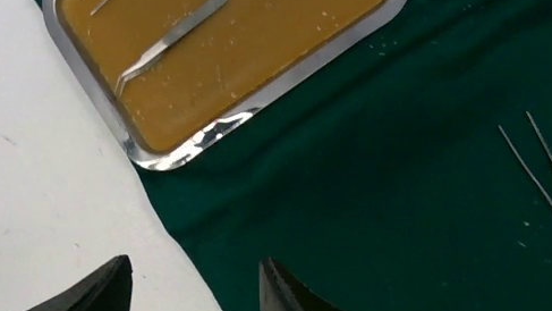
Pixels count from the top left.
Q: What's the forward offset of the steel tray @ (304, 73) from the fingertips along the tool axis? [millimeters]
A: 217 mm
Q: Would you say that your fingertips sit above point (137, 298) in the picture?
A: yes
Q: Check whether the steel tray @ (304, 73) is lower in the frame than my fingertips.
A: no
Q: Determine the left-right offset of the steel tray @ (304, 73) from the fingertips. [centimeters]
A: right: 7 cm
